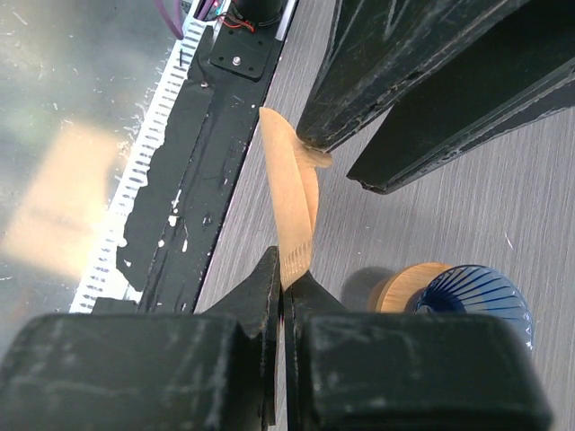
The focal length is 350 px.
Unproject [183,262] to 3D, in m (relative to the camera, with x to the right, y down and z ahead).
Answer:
(-0.123, 0.056, 0.413)

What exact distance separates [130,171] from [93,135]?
62mm

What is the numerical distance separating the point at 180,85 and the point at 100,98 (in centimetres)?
9.7

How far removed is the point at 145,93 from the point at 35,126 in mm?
132

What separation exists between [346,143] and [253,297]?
1.315 feet

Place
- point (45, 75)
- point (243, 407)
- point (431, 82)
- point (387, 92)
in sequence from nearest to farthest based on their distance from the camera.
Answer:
point (243, 407) < point (387, 92) < point (431, 82) < point (45, 75)

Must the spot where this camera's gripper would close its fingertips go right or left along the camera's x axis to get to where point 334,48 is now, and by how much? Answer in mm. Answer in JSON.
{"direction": "right", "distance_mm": 17}

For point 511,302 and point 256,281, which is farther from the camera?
point 511,302

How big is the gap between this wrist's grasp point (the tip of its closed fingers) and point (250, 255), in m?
0.281

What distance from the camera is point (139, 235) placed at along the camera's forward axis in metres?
0.410

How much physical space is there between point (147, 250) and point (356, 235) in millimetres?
253

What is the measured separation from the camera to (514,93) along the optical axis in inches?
3.69

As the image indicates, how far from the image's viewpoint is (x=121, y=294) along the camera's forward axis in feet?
1.305

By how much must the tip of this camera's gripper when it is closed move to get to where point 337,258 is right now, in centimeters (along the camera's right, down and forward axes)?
(6.3, 3.6, 29.0)

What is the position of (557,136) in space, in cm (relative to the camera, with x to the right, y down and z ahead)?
(39.5, -11.6, 51.1)

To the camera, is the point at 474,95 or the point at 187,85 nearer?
the point at 474,95

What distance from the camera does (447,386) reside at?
0.030 metres

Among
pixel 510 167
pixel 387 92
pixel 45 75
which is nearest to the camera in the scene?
pixel 387 92

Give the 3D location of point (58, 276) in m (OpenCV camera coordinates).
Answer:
(-0.258, 0.069, 0.392)

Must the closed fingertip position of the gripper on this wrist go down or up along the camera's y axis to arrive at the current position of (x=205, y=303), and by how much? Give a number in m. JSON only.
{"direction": "down", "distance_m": 0.086}

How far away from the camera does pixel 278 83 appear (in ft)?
1.519

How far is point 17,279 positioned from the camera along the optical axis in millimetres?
385

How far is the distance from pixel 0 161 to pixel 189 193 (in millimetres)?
215

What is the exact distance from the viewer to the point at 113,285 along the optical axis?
1.306 ft

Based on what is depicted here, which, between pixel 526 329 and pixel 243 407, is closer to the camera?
pixel 243 407

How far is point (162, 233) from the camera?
1.353 feet

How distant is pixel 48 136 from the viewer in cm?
41.0
